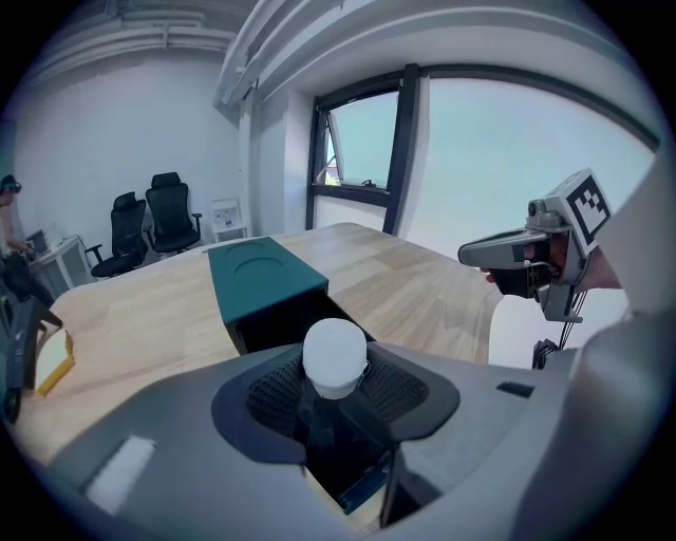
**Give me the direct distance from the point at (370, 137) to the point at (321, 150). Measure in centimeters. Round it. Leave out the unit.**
50

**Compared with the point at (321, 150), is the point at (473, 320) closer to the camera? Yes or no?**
Yes.

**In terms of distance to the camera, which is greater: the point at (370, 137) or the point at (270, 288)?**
point at (370, 137)

